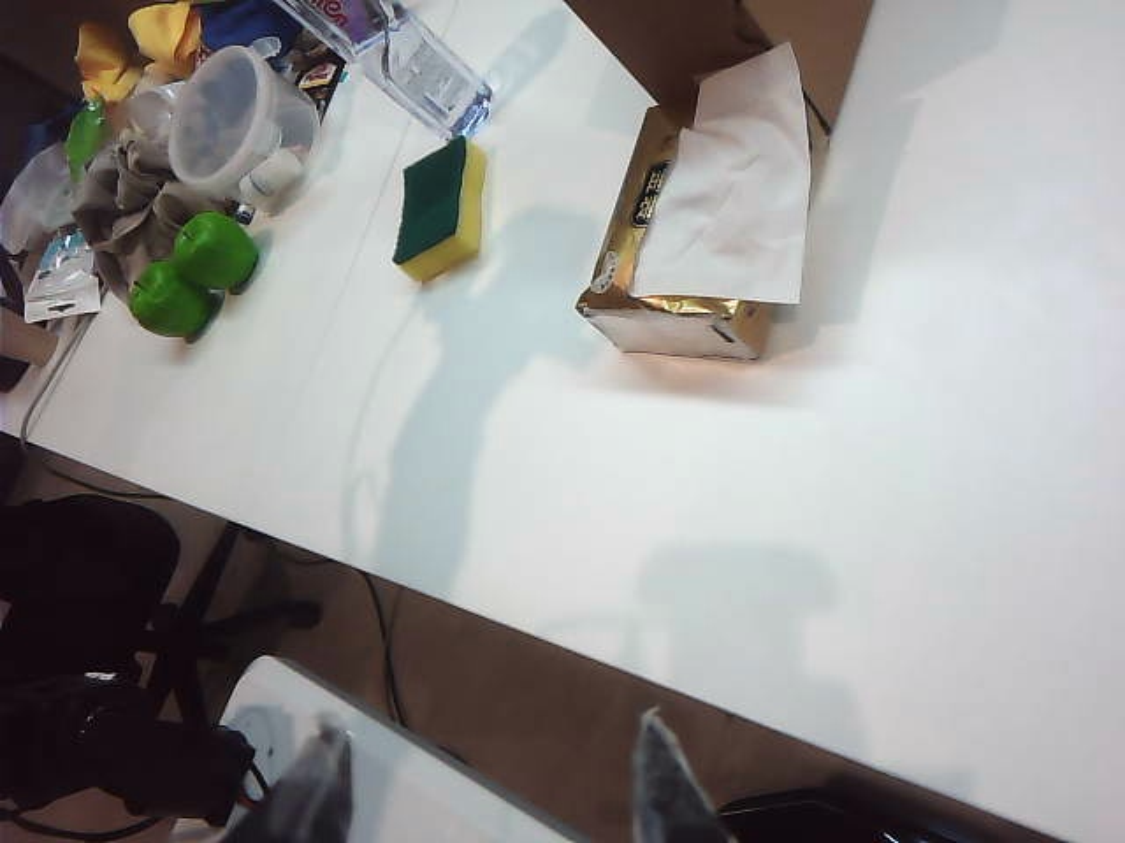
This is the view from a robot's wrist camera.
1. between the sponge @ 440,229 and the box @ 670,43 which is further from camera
the sponge
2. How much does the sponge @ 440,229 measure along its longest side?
114 mm
